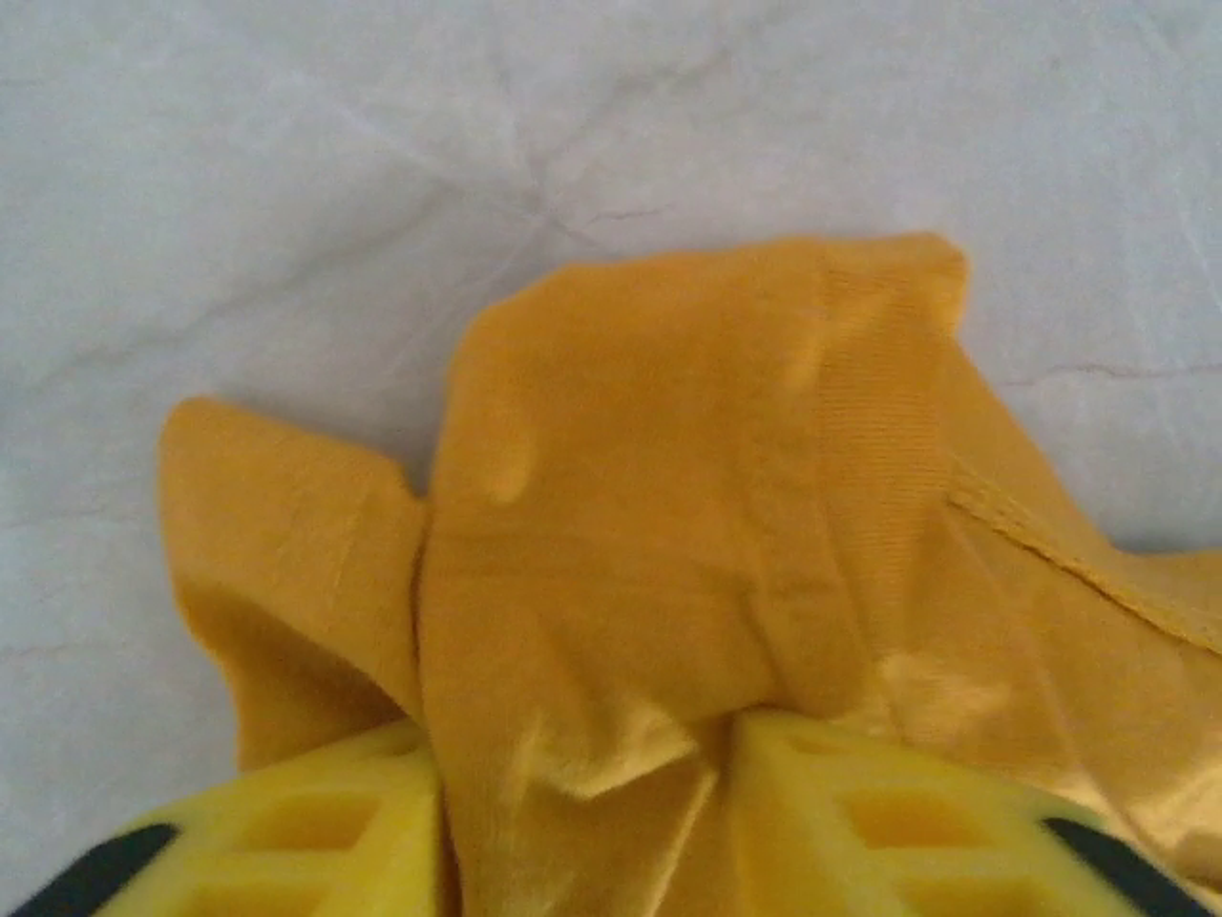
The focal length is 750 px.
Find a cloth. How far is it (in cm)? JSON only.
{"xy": [736, 486], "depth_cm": 8.0}
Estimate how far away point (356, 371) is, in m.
0.084
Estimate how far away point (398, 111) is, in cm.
7.9
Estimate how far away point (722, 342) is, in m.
0.079
